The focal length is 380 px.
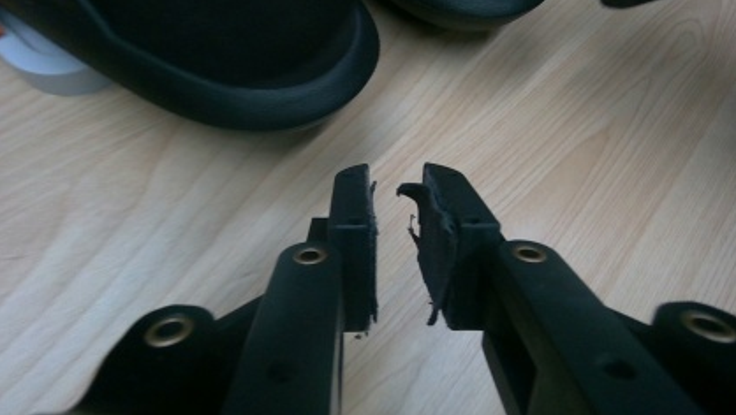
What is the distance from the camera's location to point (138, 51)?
0.373 ft

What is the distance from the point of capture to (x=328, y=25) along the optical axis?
136 millimetres

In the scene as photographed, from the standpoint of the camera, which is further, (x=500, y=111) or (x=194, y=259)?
(x=500, y=111)

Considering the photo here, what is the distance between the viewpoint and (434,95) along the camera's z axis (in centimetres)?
17.7

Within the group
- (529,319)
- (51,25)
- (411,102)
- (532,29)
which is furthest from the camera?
(532,29)

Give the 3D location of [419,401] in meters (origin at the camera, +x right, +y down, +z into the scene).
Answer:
(0.017, 0.065, 0.128)

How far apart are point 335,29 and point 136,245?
0.104 metres

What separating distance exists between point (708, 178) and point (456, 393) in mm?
163

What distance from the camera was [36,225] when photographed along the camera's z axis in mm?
132

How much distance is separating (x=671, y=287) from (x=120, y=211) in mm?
219

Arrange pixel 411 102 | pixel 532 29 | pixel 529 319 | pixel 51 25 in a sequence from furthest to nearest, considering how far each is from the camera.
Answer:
pixel 532 29 > pixel 411 102 > pixel 51 25 > pixel 529 319

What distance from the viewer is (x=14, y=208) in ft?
0.436

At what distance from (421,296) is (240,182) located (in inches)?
3.22

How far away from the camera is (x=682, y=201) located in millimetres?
175

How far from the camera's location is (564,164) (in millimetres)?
173

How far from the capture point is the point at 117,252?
0.132 meters

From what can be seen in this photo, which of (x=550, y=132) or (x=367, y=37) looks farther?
(x=550, y=132)

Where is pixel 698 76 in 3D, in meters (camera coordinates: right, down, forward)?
(0.182, -0.072, 0.208)

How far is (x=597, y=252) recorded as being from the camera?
0.159 meters

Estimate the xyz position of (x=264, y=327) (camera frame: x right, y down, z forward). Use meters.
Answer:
(-0.016, 0.019, 0.059)

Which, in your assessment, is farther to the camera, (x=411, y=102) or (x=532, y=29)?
(x=532, y=29)

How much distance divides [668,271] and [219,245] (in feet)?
0.600

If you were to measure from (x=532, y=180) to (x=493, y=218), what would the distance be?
97 millimetres
